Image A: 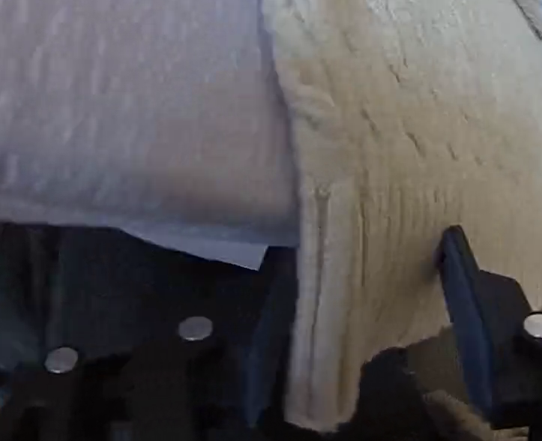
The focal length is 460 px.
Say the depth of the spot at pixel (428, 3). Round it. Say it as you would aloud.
fifteen centimetres
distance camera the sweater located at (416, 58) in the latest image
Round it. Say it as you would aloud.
thirteen centimetres
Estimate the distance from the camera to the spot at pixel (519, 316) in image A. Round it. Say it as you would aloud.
eight centimetres
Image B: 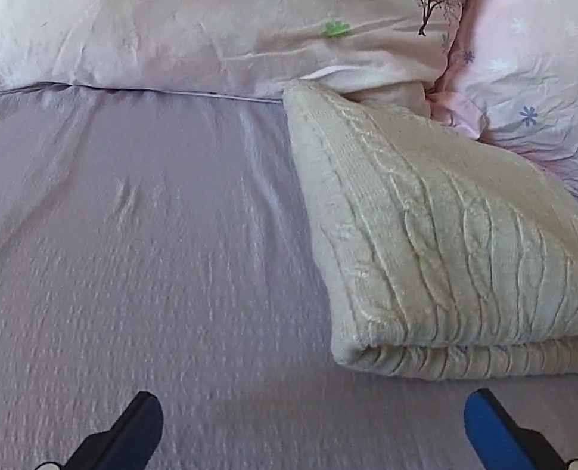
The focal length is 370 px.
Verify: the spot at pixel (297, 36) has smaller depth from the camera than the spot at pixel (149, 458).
no
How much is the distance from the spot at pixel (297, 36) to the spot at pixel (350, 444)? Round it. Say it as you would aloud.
twenty-seven centimetres
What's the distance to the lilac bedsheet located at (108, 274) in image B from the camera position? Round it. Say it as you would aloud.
fourteen centimetres
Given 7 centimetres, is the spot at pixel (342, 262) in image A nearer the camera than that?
no
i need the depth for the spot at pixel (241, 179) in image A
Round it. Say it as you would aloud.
eight centimetres
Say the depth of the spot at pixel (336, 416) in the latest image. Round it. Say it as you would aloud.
twelve centimetres
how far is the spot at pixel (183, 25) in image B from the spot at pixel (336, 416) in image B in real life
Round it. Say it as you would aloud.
twenty-seven centimetres
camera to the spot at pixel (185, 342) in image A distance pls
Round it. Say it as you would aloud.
eight centimetres
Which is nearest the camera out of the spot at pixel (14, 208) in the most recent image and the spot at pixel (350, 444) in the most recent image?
the spot at pixel (350, 444) in the most recent image
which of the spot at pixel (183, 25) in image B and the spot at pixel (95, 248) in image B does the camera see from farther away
the spot at pixel (183, 25) in image B
